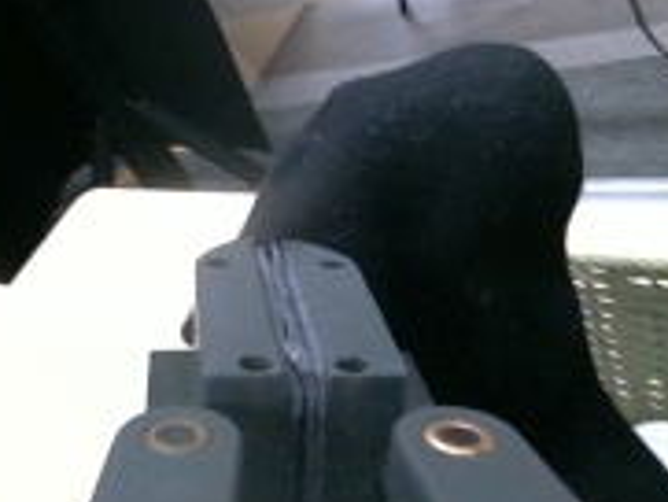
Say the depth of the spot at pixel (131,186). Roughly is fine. Close to 183 cm.
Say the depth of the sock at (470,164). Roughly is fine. Close to 13 cm.
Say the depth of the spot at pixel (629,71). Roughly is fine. Close to 161 cm.
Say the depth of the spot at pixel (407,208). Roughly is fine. Close to 14 cm.
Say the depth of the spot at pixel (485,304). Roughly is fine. Close to 14 cm.
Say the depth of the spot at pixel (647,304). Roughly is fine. Close to 35 cm.
